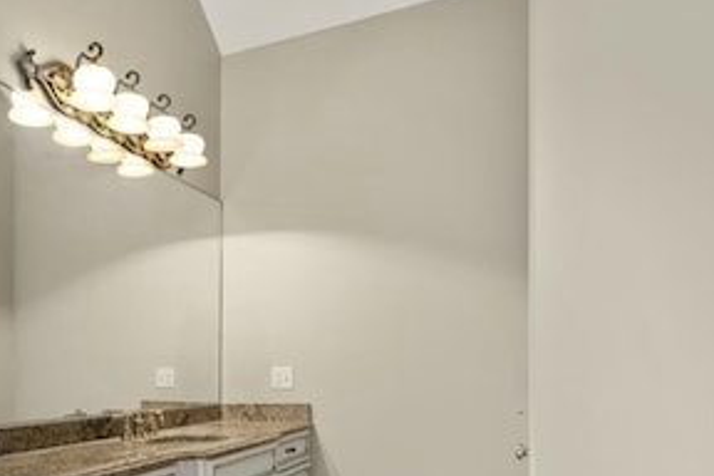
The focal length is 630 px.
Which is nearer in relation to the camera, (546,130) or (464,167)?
(546,130)

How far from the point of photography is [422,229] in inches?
127

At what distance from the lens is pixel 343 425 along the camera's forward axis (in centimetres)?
313

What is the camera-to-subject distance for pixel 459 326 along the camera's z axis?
3109mm

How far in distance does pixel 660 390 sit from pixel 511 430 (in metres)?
1.80

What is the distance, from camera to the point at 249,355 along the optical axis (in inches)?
129

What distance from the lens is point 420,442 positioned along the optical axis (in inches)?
120

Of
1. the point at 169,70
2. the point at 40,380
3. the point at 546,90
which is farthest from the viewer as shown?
the point at 169,70

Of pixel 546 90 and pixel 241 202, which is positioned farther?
pixel 241 202

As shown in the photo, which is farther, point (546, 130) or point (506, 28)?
point (506, 28)

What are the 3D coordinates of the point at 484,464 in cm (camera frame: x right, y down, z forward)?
(55, 104, 298)

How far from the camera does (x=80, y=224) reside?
2.40 m

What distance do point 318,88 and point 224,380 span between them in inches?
62.9

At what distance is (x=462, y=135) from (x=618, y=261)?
1.95m

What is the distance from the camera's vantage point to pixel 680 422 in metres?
1.26

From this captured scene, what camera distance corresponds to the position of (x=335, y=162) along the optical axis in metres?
3.37

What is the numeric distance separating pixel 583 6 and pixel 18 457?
73.8 inches

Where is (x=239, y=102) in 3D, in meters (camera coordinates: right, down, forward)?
(-0.67, -0.72, 3.54)

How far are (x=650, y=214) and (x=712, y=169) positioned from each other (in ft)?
0.36

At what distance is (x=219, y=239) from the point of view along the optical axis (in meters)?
3.38

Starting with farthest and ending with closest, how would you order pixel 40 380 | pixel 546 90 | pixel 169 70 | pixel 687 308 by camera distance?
1. pixel 169 70
2. pixel 40 380
3. pixel 546 90
4. pixel 687 308

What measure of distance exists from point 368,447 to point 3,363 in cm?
185

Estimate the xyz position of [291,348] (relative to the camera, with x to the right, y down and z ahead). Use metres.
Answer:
(-0.35, 0.57, 3.24)
